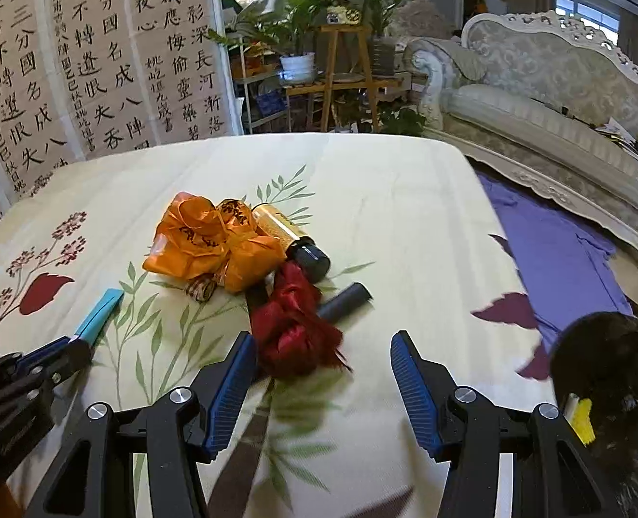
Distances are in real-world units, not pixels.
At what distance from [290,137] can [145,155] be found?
0.738 ft

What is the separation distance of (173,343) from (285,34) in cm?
138.2

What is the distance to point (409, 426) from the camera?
117mm

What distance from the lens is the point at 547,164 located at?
1.096m

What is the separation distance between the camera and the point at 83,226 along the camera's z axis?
25.6cm

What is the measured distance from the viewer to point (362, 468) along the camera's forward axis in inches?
4.17

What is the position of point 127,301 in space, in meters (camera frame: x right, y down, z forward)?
(-0.137, 0.030, 0.180)

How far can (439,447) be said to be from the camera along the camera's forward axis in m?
0.059

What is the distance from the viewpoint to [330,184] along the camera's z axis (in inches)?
10.42

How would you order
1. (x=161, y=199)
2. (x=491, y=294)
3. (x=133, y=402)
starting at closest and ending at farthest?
(x=133, y=402) < (x=491, y=294) < (x=161, y=199)

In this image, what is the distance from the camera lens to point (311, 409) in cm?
12.8

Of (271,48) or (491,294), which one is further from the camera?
(271,48)

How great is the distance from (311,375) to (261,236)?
78mm

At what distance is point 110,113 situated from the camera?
0.729 meters

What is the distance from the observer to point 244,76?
1.169 meters

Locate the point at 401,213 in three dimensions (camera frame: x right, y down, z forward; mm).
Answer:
(65, -36, 228)

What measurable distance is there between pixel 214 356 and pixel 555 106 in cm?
211.0

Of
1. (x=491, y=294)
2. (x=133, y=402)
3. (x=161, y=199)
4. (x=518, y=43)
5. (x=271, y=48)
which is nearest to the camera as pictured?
(x=133, y=402)

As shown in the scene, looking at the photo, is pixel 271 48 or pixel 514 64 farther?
pixel 514 64

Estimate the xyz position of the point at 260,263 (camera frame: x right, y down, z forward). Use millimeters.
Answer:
(-31, 2, 154)

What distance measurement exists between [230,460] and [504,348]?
6.02 inches

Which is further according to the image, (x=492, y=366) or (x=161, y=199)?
(x=161, y=199)

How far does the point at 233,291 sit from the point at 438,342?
118 mm
